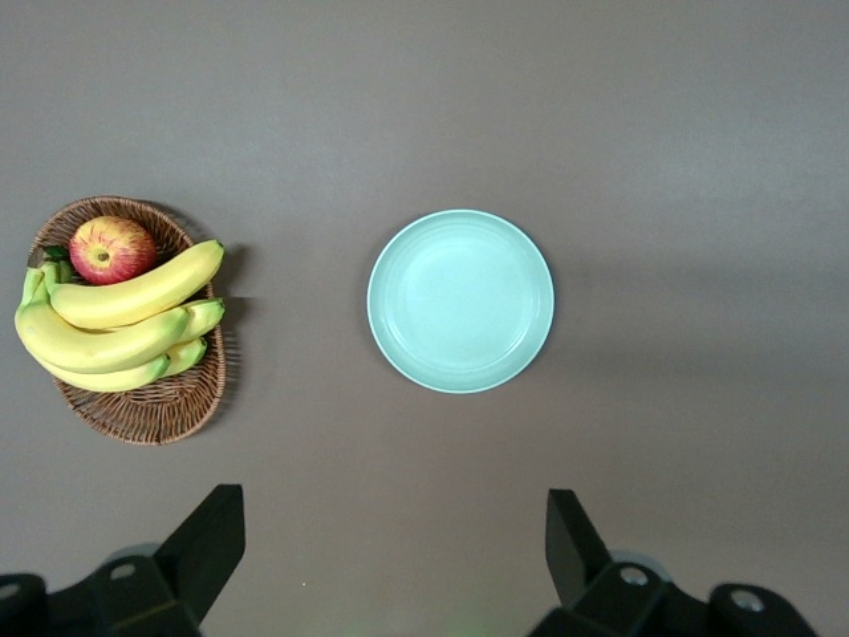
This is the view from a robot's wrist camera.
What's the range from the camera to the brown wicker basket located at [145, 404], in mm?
The camera is 600 mm from the brown wicker basket located at [145, 404].
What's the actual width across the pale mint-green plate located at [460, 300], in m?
Roughly 0.202 m.
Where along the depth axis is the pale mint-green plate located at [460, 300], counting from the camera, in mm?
Its depth is about 569 mm.
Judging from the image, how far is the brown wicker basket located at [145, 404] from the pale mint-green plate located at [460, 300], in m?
0.389 m or so.
